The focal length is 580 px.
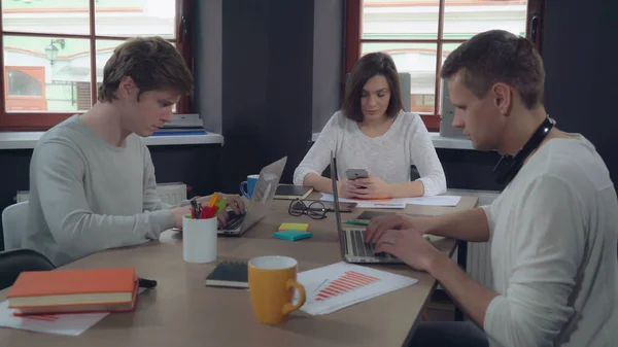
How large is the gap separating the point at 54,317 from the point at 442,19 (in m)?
2.67

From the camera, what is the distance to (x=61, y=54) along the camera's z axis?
2875 mm

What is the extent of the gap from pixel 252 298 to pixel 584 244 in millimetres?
576

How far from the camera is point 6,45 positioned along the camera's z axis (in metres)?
2.80

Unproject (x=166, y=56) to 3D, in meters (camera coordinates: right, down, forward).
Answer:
(-0.40, -0.33, 1.65)

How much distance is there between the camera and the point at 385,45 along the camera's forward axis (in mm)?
3238

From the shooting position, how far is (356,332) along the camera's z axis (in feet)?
3.08

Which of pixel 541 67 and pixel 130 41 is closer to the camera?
pixel 541 67

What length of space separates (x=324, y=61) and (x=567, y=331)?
7.36 feet

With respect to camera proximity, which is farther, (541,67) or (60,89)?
(60,89)

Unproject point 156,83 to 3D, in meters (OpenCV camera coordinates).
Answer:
(-0.43, -0.25, 1.64)

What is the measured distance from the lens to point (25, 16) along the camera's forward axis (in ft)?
9.22

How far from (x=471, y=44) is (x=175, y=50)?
89 cm

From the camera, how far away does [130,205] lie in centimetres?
177

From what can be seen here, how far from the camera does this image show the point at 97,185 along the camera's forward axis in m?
1.65

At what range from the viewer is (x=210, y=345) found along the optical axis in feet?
2.86

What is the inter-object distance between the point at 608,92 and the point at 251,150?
5.65ft

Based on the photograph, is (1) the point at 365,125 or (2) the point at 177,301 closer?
(2) the point at 177,301

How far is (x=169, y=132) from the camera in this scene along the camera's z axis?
2.94 meters

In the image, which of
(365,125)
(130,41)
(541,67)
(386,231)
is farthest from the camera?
(365,125)

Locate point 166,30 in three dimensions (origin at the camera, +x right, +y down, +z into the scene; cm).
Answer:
(-76, -76, 310)

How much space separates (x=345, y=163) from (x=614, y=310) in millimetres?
1676

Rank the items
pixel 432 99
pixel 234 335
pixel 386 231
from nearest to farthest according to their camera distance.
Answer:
pixel 234 335, pixel 386 231, pixel 432 99
